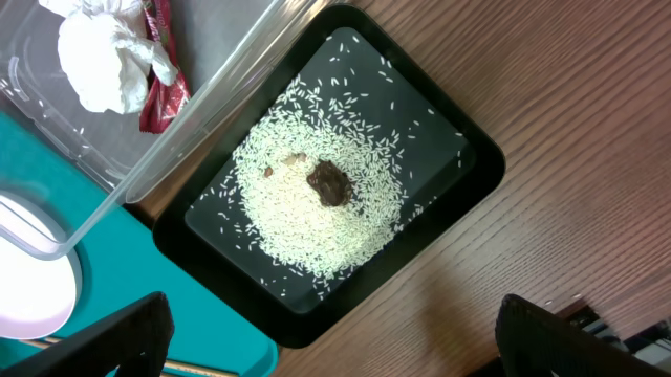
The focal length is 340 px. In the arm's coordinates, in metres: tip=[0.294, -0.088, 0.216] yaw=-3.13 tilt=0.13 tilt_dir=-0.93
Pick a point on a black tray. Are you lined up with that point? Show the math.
Black tray: at (453, 157)
Going straight down, the gripper lands at: (352, 147)
Gap right in the picture: about 0.089 m
Gap up in the picture: about -0.007 m
Picture right, in the arm's axes = (cos(yaw), sin(yaw)) = (cos(-3.13), sin(-3.13)) = (-1.000, -0.012)
Picture up, in the arm's axes = (-sin(yaw), cos(yaw)) = (0.012, -1.000)
Move = gap right * picture right + gap up * picture up = 0.089 * (-1.000, -0.012) + (-0.007) * (0.012, -1.000) = (-0.089, 0.006) m
New position = tip + move = (0.294, -0.088) + (-0.089, 0.006) = (0.205, -0.082) m
Distance to move = sqrt((-0.089)^2 + 0.006^2) = 0.089 m
Lined up (within 0.02 m)? 0.089 >= 0.02, so no
